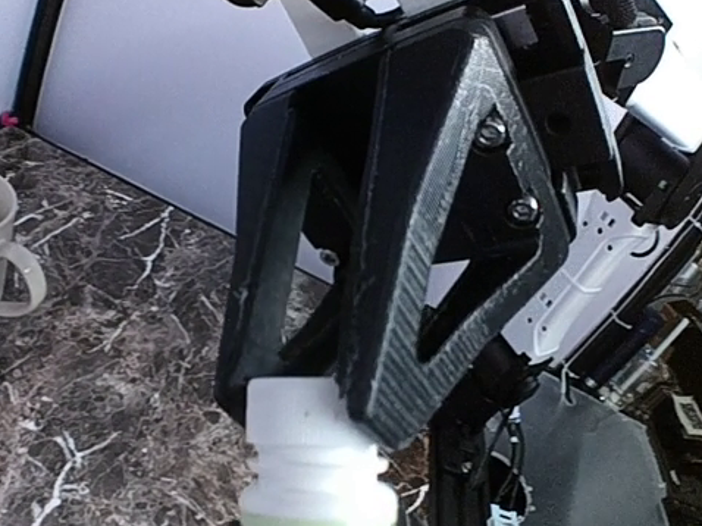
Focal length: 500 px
> Would point (501, 501) be more than 100 cm from the camera in this shot?
No
> Compare the depth of point (80, 65) and point (489, 212); which is closer to the camera?
point (489, 212)
> What depth would a depth sensor at the camera report for point (598, 128) (centimeters)? Digits only.
11.1
> For this photo, is point (5, 479) or point (525, 87) closer to the camera?
point (525, 87)
> Estimate the distance between the camera and point (241, 294). Answer in centimeters. Digits only.
9.8
